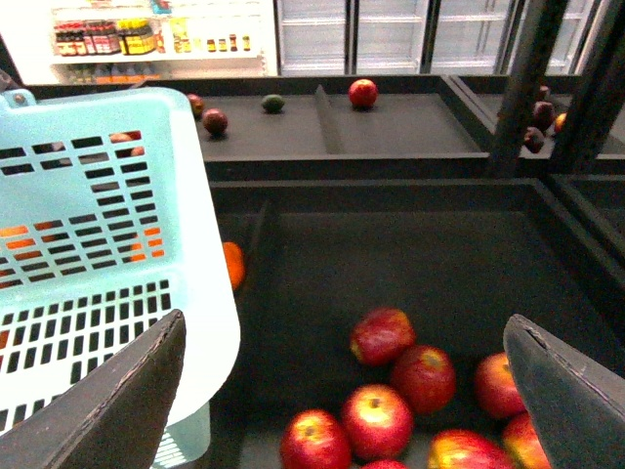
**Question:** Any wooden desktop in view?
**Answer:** no

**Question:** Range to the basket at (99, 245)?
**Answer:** 393 mm

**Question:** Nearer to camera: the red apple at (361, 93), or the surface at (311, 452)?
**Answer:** the surface at (311, 452)

